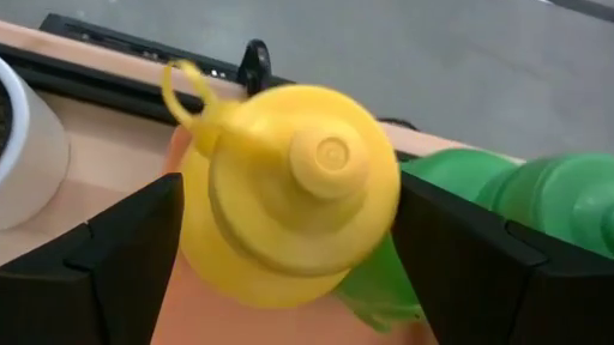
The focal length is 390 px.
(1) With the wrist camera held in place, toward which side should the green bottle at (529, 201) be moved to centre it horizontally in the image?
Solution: left
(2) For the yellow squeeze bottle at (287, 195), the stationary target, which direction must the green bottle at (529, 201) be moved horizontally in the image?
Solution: left
